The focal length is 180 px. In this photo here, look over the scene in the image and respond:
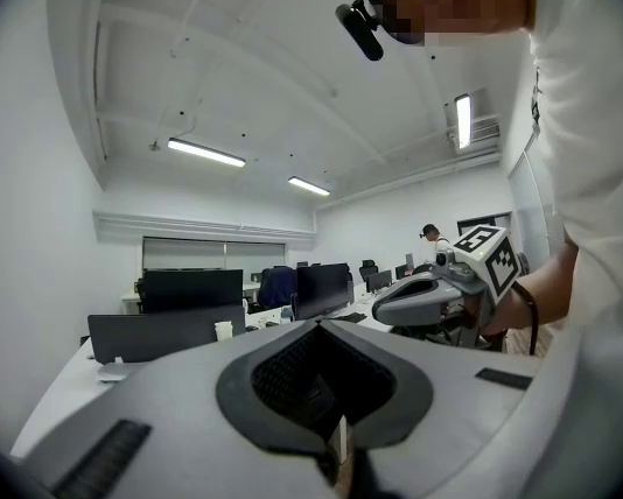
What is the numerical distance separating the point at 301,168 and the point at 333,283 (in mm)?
3653

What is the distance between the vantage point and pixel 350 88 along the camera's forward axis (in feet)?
6.502

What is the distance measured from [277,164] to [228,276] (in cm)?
360.8

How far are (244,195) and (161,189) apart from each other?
6.431 ft

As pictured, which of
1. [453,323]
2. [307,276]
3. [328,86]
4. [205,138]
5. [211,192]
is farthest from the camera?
[211,192]

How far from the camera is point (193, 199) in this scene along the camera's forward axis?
3.443m

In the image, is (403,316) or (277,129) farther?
(277,129)

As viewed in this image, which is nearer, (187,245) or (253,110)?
(253,110)

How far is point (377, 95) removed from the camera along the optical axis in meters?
2.081

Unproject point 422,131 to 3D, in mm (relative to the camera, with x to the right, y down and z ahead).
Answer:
(2356, -2458, 2828)

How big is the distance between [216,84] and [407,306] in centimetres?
317.5

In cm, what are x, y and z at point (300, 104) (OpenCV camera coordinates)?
(-19.7, -232.8, 228.7)

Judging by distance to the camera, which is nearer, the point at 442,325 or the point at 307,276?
the point at 442,325

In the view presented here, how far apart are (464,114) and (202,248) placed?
5.569 metres

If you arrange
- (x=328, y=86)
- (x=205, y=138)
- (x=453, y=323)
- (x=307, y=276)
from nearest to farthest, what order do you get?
(x=453, y=323)
(x=307, y=276)
(x=328, y=86)
(x=205, y=138)

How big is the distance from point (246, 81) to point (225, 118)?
33.63 inches

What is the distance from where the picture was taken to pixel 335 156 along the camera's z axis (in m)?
3.845

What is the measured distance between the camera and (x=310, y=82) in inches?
74.06

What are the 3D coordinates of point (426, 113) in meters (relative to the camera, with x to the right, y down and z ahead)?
(2.139, -2.484, 2.334)

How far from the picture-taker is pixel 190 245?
370.6 cm

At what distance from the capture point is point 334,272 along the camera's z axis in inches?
60.83

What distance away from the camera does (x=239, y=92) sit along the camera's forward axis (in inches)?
75.77

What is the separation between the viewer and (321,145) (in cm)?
339.3
